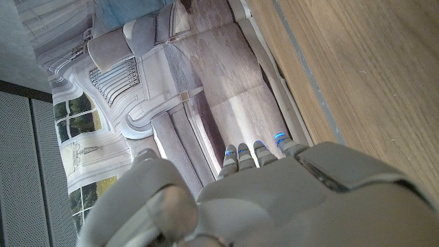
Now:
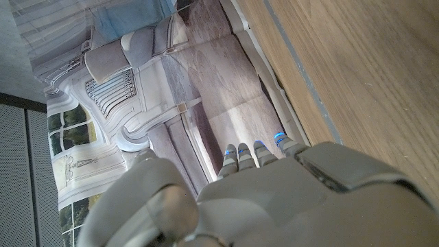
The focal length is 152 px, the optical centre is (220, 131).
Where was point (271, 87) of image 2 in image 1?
[272, 76]
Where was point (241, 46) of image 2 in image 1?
[242, 35]
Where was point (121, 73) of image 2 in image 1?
[125, 61]
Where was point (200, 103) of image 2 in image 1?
[202, 91]
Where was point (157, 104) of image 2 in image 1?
[160, 93]
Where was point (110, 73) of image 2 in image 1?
[113, 62]
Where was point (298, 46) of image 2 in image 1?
[299, 35]
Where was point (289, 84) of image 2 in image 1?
[289, 72]
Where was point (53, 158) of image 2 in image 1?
[61, 145]
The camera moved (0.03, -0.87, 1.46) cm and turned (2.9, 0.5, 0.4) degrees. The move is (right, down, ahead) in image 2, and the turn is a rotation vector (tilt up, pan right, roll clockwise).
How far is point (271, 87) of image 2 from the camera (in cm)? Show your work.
In image 1: (272, 76)
Lens distortion: small, but non-square pixels can throw off triangulation
Depth ≈ 40.3 cm
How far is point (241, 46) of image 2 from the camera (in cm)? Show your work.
In image 1: (242, 35)
Lens distortion: small, but non-square pixels can throw off triangulation
Depth ≈ 46.0 cm
